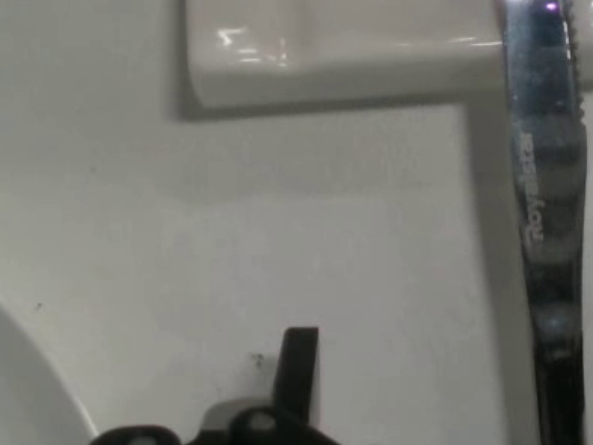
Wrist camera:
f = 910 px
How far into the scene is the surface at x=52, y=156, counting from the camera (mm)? 222
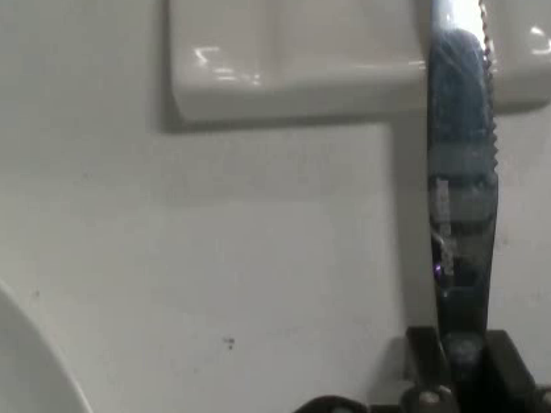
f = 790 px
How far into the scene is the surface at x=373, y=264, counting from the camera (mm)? 213
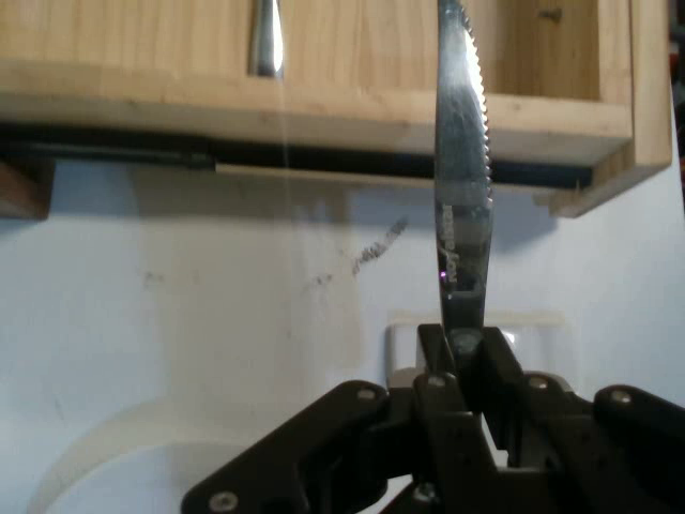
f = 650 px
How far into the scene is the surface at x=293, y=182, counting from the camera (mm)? 390
